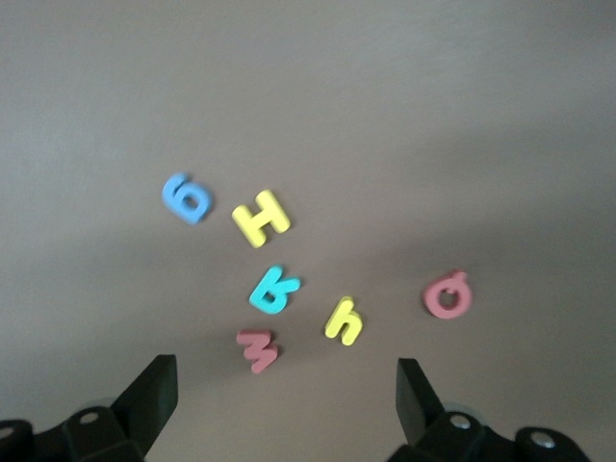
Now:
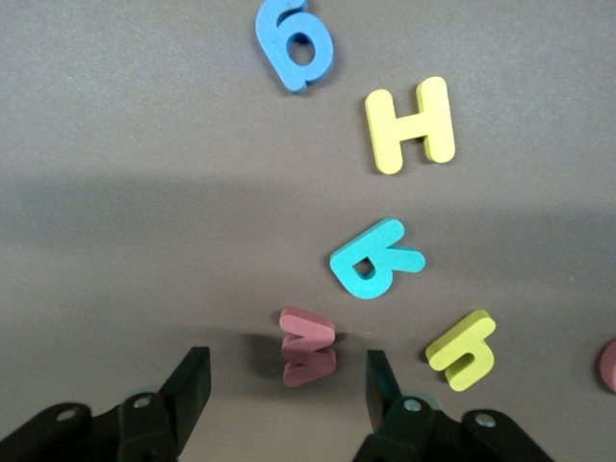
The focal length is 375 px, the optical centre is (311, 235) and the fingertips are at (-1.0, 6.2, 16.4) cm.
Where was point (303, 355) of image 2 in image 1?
[257, 353]
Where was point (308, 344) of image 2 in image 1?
[257, 346]
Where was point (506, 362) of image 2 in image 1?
[371, 318]
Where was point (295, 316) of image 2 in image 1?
[244, 334]
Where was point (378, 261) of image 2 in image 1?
[274, 291]
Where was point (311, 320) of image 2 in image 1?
[253, 333]
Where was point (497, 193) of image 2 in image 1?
[323, 234]
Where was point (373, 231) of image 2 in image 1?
[265, 276]
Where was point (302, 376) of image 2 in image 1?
[261, 366]
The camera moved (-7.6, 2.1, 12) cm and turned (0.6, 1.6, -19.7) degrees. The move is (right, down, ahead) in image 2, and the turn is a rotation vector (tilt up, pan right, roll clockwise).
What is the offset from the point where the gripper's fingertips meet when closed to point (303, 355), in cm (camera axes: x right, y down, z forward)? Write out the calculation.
Same point in image 1: (257, 353)
Lens distortion: small
Corrected for the turn = (257, 353) rotated by (-0.6, -1.6, 19.7) degrees = (209, 331)
Shift in x = 209 - 303 = -94 px
Pixels from centre = 209 - 311 = -102 px
Depth = (focal length * move right - pixels from centre * move ahead) / shift = (375 * (-7.6) - (-102) * 12) / (-94) = (-2850 - (-1224)) / (-94) = -1626 / (-94) = 17.3 cm
Right of the camera = (x - centre x) * depth / focal length = (303 - 311) * 17.3 / 375 = -0.4 cm
Down from the camera = (y - centre y) * depth / focal length = (355 - 235) * 17.3 / 375 = 5.5 cm
Offset = (right, down, depth) - fingertips = (-0.4, 5.5, 17.3) - (-1.0, 6.2, 16.4) = (0.6, -0.7, 0.9) cm
Between the fingers? maybe
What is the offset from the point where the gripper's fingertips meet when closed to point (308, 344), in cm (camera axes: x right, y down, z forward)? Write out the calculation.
Same point in image 1: (257, 346)
Lens distortion: small
Corrected for the turn = (257, 346) rotated by (-0.6, -1.6, 19.7) degrees = (211, 324)
Shift in x = 211 - 308 = -97 px
Pixels from centre = 211 - 311 = -100 px
Depth = (focal length * move right - pixels from centre * move ahead) / shift = (375 * (-7.6) - (-100) * 12) / (-97) = (-2850 - (-1200)) / (-97) = -1650 / (-97) = 17.0 cm
Right of the camera = (x - centre x) * depth / focal length = (308 - 311) * 17.0 / 375 = -0.1 cm
Down from the camera = (y - centre y) * depth / focal length = (344 - 235) * 17.0 / 375 = 4.9 cm
Offset = (right, down, depth) - fingertips = (-0.1, 4.9, 17.0) - (-1.0, 6.2, 16.4) = (0.9, -1.3, 0.6) cm
Between the fingers? maybe
